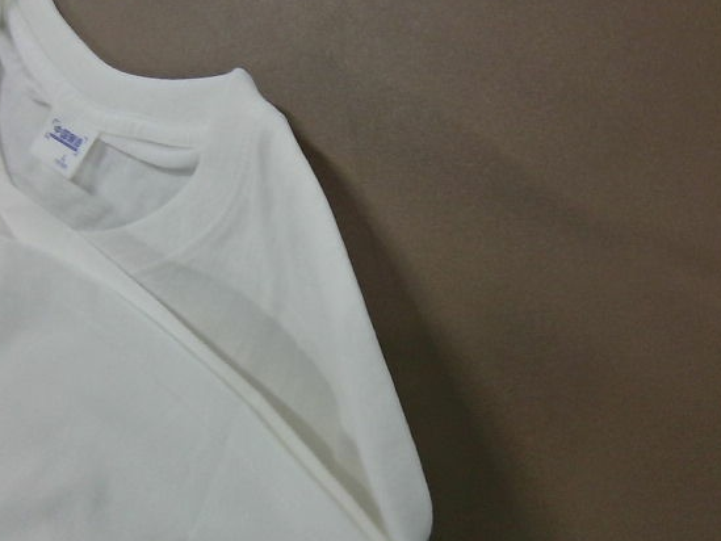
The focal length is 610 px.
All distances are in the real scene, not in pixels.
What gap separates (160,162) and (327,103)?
77 millimetres

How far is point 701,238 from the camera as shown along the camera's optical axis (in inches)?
7.05

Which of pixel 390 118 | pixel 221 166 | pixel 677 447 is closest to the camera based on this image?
pixel 677 447

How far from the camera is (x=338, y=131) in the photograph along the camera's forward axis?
0.223 m

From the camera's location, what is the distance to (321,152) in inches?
8.88

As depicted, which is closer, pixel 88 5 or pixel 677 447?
pixel 677 447

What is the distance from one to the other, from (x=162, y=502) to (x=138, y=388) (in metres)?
0.045

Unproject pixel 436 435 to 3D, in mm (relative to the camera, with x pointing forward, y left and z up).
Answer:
(204, -25, -55)

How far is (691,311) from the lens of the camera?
17.9 centimetres

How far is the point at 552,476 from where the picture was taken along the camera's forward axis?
0.626 ft

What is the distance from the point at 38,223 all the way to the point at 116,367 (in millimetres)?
76

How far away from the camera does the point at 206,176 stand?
0.791ft

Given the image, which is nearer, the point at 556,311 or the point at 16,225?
the point at 556,311

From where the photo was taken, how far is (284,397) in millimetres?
223

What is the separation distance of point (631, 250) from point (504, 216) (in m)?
0.040

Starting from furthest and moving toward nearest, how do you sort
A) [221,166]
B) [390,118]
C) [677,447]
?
1. [221,166]
2. [390,118]
3. [677,447]

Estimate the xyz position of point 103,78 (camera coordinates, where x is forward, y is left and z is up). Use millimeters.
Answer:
(265, 113, 85)

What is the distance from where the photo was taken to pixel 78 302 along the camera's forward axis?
25.8 centimetres

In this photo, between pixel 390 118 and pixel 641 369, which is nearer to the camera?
pixel 641 369

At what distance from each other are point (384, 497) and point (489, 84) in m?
0.135

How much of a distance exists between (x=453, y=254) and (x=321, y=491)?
3.66 inches

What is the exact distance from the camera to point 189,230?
24.3 centimetres

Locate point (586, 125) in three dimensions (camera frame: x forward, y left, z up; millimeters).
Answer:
(192, -72, 46)
